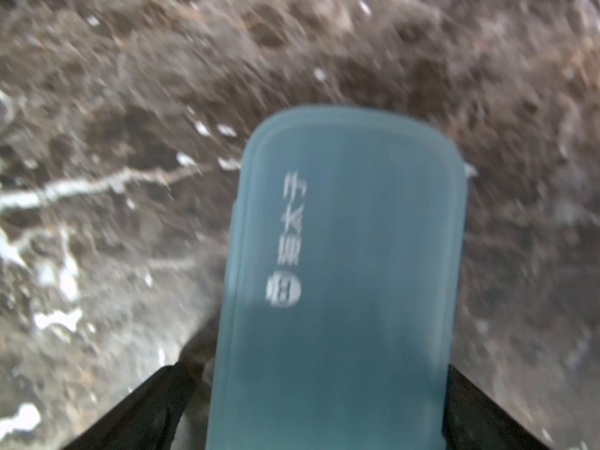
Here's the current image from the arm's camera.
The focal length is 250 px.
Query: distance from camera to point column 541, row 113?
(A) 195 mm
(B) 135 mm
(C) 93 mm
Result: C
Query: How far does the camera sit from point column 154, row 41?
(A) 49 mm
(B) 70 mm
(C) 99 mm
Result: C
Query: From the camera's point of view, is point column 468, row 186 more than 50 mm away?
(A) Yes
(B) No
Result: A
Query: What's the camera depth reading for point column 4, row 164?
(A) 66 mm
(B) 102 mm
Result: B
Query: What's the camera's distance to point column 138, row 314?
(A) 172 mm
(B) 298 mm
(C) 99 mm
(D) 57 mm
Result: C
